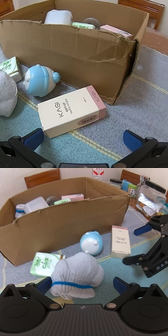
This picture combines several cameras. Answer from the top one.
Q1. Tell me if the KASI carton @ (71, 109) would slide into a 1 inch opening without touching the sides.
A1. no

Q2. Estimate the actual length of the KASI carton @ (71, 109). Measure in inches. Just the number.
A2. 2.9

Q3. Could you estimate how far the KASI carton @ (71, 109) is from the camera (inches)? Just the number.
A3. 5.5

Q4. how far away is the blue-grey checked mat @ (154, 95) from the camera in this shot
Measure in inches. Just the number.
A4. 7.3

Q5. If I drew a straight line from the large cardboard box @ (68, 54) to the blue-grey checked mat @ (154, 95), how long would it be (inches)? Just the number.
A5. 6.0

